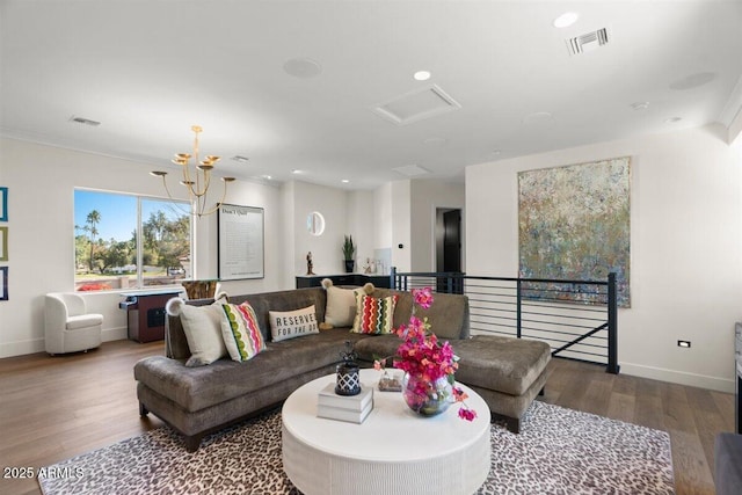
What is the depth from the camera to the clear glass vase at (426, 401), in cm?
182.3
